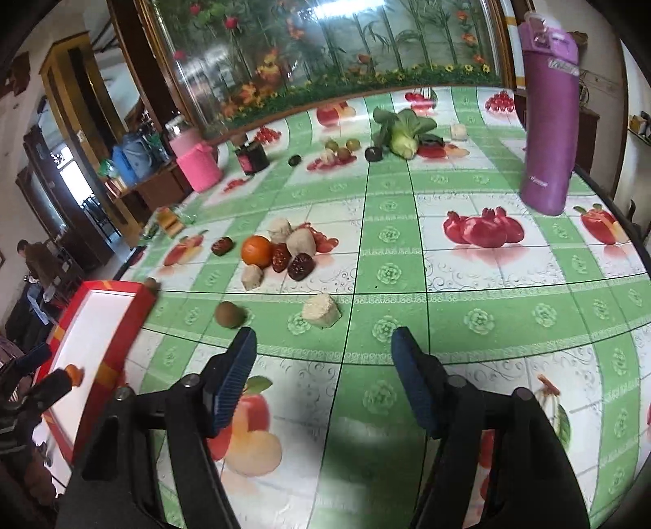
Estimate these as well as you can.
How far are the spot at (416,106) and the spot at (285,468) from each other in centimeters? Return JSON.
Answer: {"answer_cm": 59.7}
Give me the range from the camera to the spot at (285,468). In centimeters, please. Return JSON.
Answer: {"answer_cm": 11.5}
How much farther into the scene does the spot at (423,172) lie than the spot at (293,346) in centimeters? Return JSON.
Answer: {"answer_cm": 12.0}
